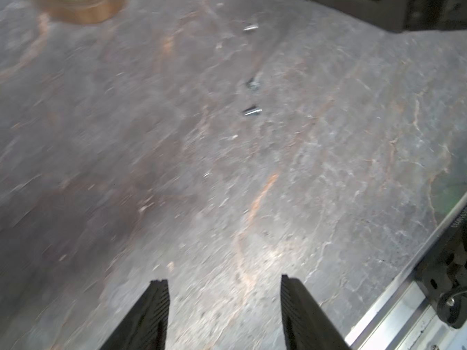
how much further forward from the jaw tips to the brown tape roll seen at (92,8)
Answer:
18.3 centimetres.
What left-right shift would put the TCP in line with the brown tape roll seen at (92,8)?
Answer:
Left 11.5 centimetres.
